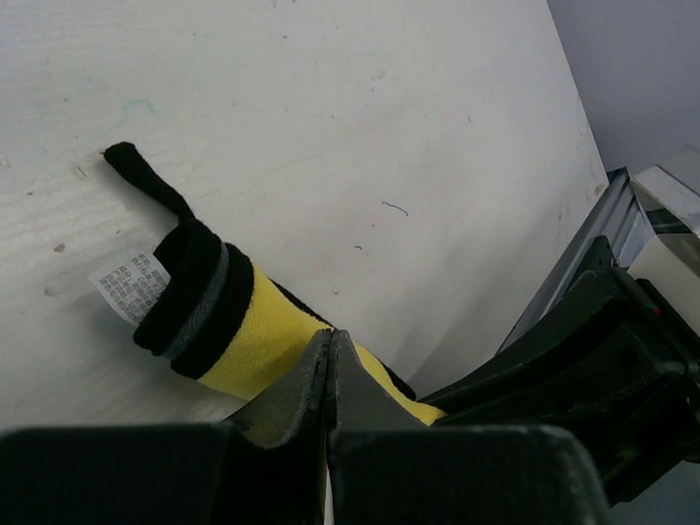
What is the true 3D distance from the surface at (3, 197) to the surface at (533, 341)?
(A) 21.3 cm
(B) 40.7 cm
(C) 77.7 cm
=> A
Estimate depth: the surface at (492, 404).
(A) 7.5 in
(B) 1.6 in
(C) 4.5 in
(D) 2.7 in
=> A
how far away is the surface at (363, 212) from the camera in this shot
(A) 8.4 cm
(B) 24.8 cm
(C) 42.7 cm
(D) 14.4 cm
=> B
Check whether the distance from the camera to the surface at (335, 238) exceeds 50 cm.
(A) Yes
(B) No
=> B
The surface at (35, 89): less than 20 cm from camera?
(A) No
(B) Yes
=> B
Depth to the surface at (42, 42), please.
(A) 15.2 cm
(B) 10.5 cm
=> A
